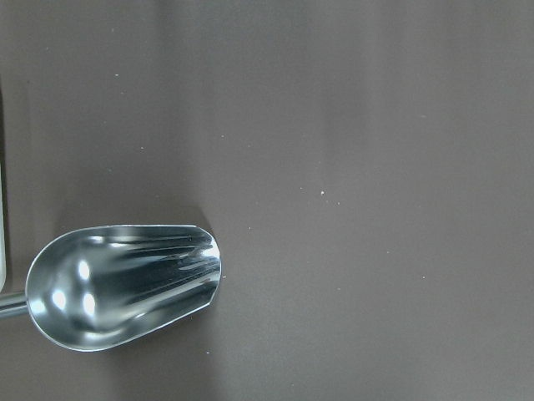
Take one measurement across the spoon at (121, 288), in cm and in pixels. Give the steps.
Physical size ≈ 14.4 cm
Endpoints: (25, 288), (216, 288)
Apparent size = 216 - 25 = 191 px
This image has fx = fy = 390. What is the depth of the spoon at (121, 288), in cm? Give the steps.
Depth = focal length × physical size / apparent size = 390 × 14.4 / 191 = 29.4 cm
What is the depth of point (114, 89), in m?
0.323
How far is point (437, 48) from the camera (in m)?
0.327
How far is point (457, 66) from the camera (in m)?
0.329
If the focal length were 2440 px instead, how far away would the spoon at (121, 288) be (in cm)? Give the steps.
Depth = focal length × physical size / apparent size = 2440 × 14.4 / 191 = 184.0 cm
